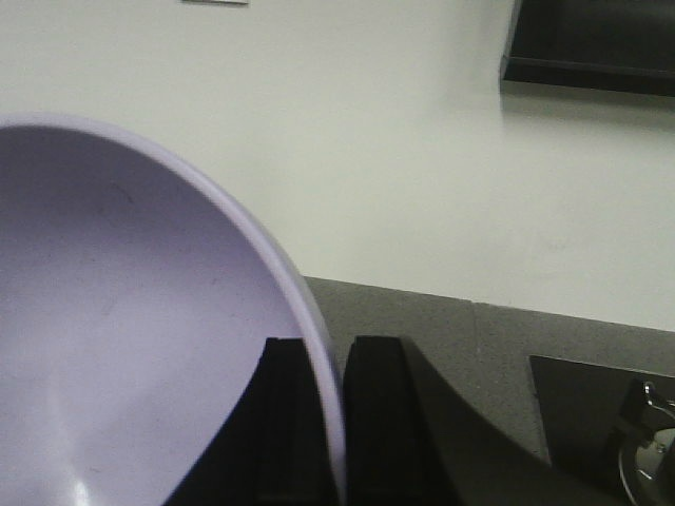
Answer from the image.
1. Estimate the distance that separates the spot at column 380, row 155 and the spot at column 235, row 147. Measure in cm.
19.1 cm
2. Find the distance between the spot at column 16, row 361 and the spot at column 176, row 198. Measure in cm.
7.9 cm
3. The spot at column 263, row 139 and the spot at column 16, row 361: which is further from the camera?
the spot at column 263, row 139
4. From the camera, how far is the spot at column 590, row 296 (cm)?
68.8 cm
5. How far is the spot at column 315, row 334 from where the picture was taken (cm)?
9.3 cm
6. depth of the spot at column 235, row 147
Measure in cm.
69.0 cm
